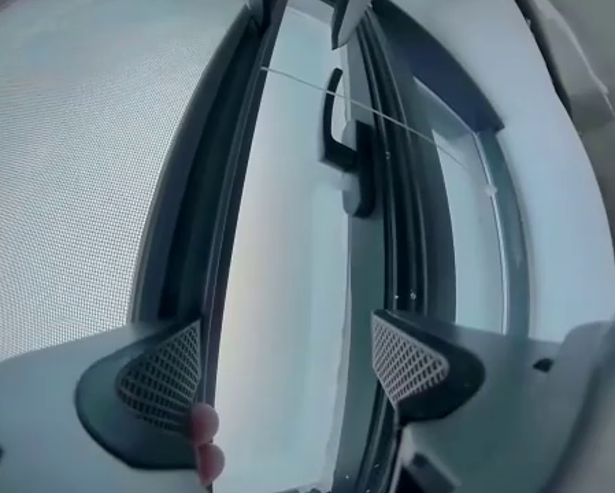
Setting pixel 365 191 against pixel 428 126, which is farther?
pixel 428 126

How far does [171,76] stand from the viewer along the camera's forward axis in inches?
5.85

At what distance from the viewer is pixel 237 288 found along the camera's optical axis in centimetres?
16.8

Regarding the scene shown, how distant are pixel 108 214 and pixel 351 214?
22.0 centimetres

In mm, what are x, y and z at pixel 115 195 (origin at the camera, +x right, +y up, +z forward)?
(-156, 38, 124)

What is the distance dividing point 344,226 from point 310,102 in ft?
0.554

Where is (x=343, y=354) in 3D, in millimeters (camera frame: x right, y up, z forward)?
(38, -114, 211)

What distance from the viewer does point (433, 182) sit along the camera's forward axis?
213 millimetres

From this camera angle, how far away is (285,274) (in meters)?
0.191

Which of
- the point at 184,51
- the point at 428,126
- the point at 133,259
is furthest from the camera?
the point at 428,126

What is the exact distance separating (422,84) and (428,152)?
48.7 cm

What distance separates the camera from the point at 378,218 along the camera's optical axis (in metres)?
0.201

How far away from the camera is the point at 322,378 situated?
199 mm

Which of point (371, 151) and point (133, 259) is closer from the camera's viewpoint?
point (133, 259)

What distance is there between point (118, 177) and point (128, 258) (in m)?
0.070

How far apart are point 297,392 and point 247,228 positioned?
166mm

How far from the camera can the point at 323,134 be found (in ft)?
0.632

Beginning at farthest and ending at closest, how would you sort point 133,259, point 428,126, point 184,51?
point 428,126 > point 184,51 > point 133,259

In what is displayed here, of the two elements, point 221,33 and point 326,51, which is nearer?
point 221,33

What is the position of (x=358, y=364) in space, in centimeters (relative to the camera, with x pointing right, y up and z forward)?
(5.1, -11.8, 19.5)

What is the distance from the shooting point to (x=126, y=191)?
0.129 metres

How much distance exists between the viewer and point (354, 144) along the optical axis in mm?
208

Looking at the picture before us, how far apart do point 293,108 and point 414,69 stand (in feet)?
1.613
